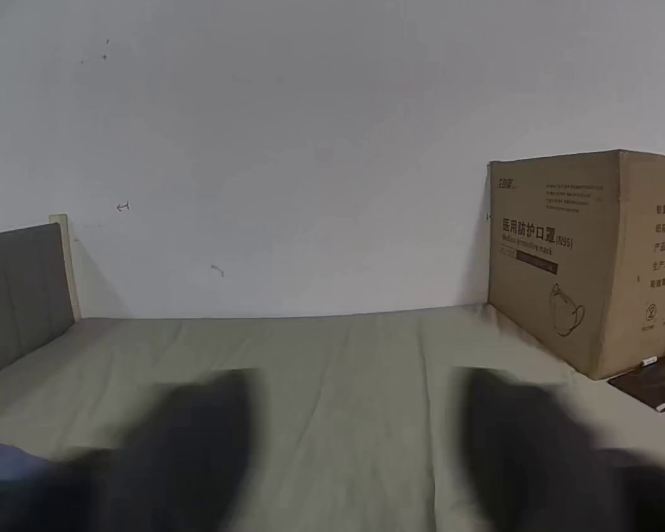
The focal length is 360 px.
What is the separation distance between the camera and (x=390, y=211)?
113.0 centimetres

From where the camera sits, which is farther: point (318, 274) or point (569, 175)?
point (318, 274)

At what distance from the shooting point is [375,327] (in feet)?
3.448

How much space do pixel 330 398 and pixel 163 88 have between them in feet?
3.453

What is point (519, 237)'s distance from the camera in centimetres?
96.7

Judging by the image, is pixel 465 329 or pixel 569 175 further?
pixel 465 329

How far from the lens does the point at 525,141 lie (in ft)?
3.538

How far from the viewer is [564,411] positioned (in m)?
0.552

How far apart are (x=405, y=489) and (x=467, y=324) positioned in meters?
0.671

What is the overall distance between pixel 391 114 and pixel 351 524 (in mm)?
1064

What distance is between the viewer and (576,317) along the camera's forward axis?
0.711 metres

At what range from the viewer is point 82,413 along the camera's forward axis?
0.587m

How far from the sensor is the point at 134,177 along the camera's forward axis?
3.505 ft

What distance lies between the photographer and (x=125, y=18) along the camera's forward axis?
0.937 metres

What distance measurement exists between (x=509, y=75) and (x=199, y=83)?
105.5 centimetres

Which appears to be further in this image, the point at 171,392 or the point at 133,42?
the point at 133,42

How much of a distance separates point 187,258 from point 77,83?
77.5 cm

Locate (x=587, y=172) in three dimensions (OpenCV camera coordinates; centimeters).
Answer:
(55.5, -19.1, 63.4)

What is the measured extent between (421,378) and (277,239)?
24.62 inches

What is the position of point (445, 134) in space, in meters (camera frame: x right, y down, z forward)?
(0.368, -0.424, 1.078)

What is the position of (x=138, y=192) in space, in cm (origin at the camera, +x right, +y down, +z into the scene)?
(-65.4, -22.9, 108.1)
